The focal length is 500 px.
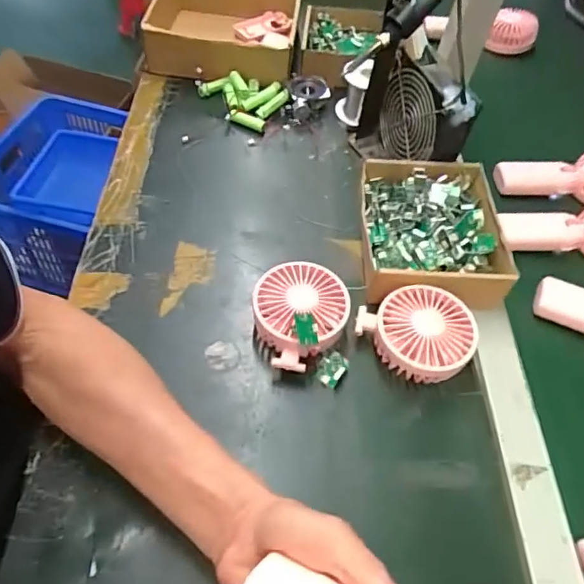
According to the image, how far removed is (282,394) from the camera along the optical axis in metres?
0.458

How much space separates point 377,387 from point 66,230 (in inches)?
32.34

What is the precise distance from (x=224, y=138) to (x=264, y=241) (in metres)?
0.172

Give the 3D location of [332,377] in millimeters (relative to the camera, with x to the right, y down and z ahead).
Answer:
(37, 77, 456)

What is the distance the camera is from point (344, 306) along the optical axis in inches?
18.09

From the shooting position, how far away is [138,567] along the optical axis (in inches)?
14.62

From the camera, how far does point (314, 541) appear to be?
28.7 cm

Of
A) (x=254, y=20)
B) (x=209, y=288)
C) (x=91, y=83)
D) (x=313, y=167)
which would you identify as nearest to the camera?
(x=209, y=288)

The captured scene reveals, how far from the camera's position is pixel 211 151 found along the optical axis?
63.3 centimetres

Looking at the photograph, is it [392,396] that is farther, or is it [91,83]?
[91,83]

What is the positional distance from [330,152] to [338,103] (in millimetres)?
104

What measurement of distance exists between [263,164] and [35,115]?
3.112 ft

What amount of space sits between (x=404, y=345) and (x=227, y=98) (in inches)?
16.52

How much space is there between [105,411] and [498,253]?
383 mm

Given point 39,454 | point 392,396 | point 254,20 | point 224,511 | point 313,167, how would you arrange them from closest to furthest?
point 224,511 < point 39,454 < point 392,396 < point 313,167 < point 254,20

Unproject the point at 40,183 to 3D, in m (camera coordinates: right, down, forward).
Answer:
(-0.541, -0.233, 1.056)

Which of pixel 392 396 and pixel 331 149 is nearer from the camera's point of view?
pixel 392 396

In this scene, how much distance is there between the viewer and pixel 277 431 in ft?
1.431

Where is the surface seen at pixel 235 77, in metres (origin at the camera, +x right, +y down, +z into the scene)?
(-0.076, -0.290, 0.666)

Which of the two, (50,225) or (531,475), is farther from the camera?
(50,225)

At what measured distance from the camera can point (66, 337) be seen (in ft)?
1.234

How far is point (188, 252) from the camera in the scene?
0.536 meters

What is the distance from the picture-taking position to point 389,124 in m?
0.611
